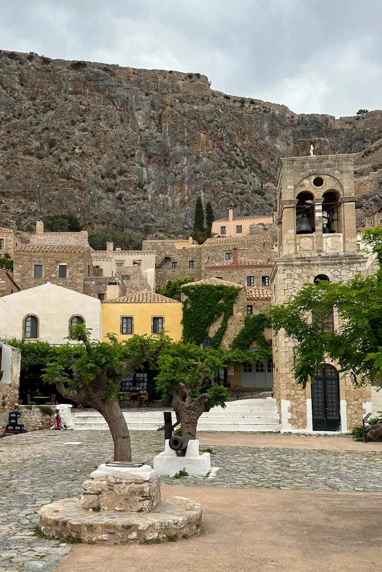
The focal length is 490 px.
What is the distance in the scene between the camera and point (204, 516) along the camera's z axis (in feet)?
23.0

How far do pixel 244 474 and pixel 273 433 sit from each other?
10.5 meters

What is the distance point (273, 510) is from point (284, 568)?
274cm

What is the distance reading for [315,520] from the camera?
22.1 feet

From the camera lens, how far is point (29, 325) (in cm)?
3157

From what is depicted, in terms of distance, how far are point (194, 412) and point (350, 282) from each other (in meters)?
6.64

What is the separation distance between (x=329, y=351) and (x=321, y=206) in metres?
17.0

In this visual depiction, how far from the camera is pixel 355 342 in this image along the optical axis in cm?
768

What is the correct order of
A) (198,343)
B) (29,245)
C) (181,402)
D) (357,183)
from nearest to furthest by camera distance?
(181,402) → (198,343) → (29,245) → (357,183)

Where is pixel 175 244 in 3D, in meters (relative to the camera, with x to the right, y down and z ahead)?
(-1.78, -4.72, 57.84)

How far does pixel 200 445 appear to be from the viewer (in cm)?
1559

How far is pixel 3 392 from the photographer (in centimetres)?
2199

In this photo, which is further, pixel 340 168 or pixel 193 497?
pixel 340 168

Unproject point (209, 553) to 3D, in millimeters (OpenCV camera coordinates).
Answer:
(205, 2969, 5216)

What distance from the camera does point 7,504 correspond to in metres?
7.62

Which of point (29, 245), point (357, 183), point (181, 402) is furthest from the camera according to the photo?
point (357, 183)

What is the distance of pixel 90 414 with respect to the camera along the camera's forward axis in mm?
23955

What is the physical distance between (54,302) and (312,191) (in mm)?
17579

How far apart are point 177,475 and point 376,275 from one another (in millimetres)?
6271

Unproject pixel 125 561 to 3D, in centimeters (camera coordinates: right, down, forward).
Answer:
(-68, 288, 491)

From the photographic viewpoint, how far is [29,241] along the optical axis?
5828 cm

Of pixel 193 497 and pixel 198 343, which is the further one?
pixel 198 343

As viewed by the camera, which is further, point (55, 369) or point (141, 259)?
point (141, 259)
